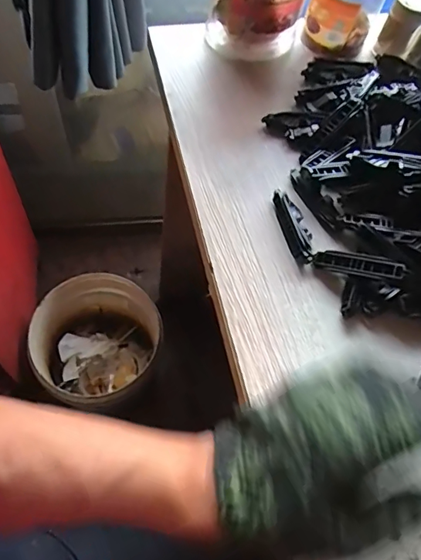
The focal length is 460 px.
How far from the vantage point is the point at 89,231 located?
1214 mm

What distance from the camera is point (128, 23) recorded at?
666 millimetres

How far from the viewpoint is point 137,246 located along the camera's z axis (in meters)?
1.23

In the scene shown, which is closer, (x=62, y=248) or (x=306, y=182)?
(x=306, y=182)

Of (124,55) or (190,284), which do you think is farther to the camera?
(190,284)

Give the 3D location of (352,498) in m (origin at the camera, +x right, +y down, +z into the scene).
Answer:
(0.076, 0.118, 0.263)

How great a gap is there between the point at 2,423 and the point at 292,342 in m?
0.23

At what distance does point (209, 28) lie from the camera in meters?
0.57

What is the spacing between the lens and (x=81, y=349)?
1.02 metres

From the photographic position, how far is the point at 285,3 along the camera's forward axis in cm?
50.4

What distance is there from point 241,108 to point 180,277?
653 millimetres

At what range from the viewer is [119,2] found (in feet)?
2.01

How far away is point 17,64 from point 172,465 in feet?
3.24

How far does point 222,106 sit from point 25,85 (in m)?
0.73

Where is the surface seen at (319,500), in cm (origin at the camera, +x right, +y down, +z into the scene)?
(5.8, 11.8, 26.0)

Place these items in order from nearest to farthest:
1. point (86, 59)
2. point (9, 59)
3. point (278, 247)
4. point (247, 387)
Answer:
point (247, 387) < point (278, 247) < point (86, 59) < point (9, 59)

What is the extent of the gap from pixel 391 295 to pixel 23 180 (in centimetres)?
115.9

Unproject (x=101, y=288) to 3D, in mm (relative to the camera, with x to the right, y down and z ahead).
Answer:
(-242, 19, 1003)

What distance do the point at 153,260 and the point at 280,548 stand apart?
101.9cm

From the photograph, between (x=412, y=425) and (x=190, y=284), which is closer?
(x=412, y=425)

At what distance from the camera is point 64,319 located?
100.2 cm

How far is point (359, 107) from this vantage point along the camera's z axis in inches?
18.48

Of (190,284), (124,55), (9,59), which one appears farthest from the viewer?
(190,284)
